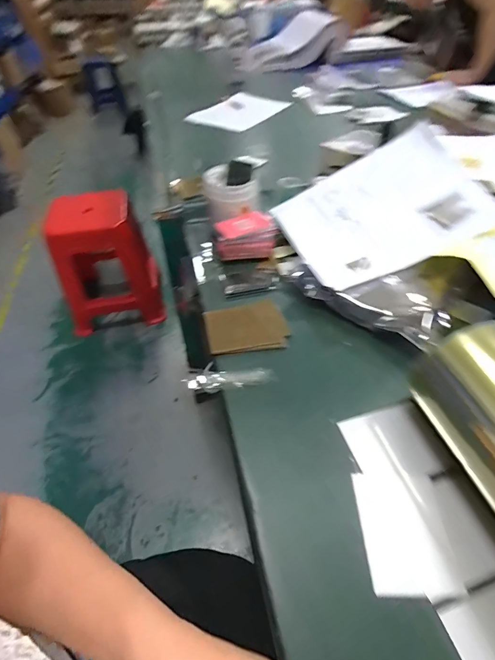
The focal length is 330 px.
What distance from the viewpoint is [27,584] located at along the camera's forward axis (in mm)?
254

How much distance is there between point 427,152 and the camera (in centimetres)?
55.0

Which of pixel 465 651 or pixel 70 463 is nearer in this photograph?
pixel 465 651

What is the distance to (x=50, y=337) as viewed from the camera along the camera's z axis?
147.7 centimetres

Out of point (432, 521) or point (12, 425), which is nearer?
point (432, 521)

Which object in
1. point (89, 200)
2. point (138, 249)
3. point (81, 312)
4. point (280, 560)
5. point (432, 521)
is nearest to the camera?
point (432, 521)

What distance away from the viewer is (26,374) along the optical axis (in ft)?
4.306

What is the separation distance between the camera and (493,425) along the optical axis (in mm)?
356

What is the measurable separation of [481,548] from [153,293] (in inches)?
53.68

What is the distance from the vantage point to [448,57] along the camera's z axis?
61.93 inches

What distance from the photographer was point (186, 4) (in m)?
2.061

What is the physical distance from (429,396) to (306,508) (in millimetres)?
212

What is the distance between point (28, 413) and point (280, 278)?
111.5 centimetres

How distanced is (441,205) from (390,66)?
3.985 feet

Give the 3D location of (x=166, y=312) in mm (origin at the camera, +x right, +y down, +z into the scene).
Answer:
(-359, -76, 1480)

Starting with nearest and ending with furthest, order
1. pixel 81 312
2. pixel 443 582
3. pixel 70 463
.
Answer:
pixel 443 582, pixel 70 463, pixel 81 312

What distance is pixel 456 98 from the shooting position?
855 millimetres

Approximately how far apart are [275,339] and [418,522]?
0.261 m

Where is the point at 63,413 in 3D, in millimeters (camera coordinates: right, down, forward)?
(-665, 302, 1207)

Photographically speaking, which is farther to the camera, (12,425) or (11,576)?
(12,425)

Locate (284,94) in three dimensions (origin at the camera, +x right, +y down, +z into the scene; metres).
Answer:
(0.144, -0.915, 1.293)

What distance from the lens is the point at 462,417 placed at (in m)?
0.371

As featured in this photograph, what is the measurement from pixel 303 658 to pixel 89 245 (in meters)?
1.335
